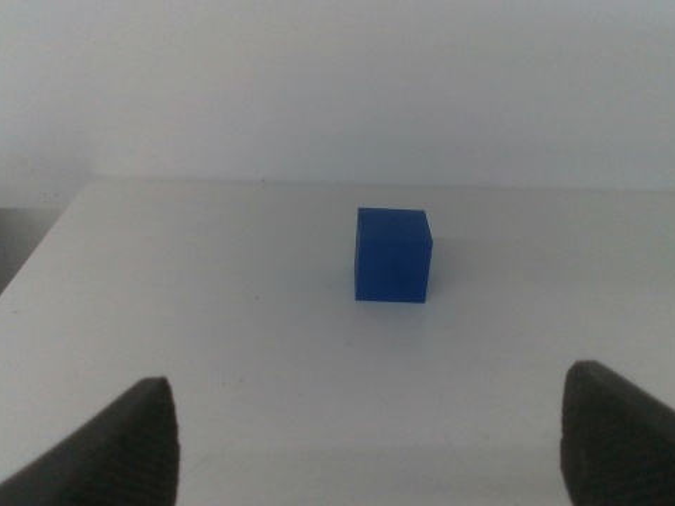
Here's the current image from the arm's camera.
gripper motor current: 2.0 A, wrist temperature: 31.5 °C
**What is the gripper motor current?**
The gripper motor current is 2.0 A.

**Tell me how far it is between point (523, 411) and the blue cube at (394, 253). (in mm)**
136 millimeters.

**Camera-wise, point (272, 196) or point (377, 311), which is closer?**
Point (377, 311).

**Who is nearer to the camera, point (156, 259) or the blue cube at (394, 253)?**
The blue cube at (394, 253).

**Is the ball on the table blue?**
It's a cube, not a ball.

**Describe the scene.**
A single blue cube sits on a plain white surface in front of a pale wall. Two dark gripper fingers show at the lower left and lower right, with nothing between their tips.

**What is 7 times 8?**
56

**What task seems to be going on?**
The gripper seems to be about to pick up the blue cube, though it isn't holding it yet.

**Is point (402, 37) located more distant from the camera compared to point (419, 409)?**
Yep.

